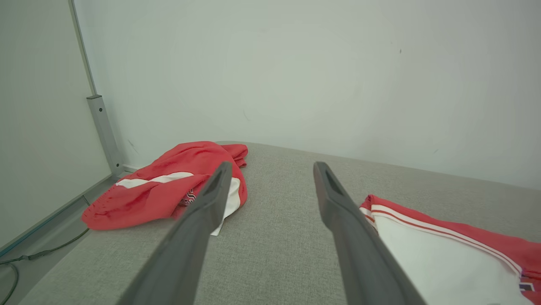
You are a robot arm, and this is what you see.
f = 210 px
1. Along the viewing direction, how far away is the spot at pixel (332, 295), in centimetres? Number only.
19.1
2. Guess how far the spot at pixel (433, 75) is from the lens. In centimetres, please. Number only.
48.3
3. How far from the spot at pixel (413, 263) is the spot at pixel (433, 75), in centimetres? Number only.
48.2
